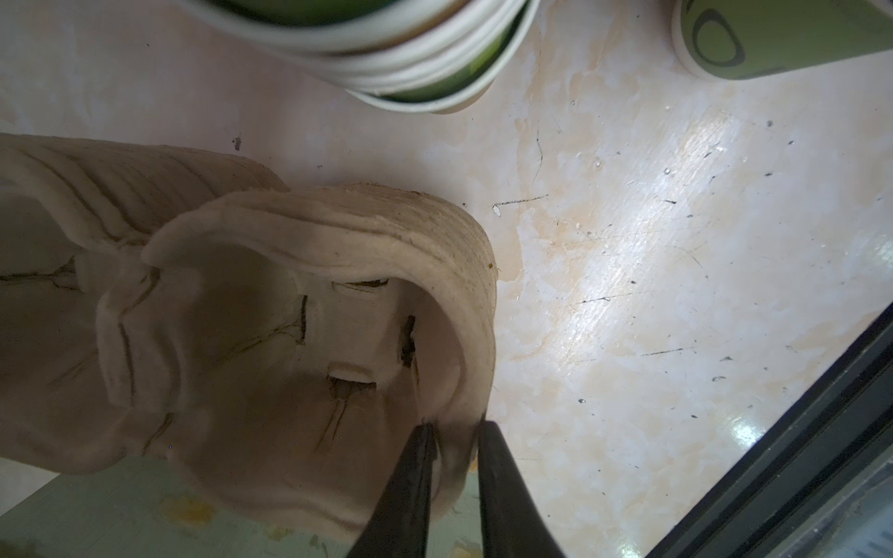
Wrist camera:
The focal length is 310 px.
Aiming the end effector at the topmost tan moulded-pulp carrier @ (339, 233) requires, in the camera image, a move up.
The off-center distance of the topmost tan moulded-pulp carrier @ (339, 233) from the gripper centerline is 3 centimeters left.
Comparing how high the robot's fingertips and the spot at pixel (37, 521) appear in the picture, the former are higher.
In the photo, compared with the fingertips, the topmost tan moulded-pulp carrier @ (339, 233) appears higher.
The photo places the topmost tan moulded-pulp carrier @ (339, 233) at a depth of 8 centimeters.
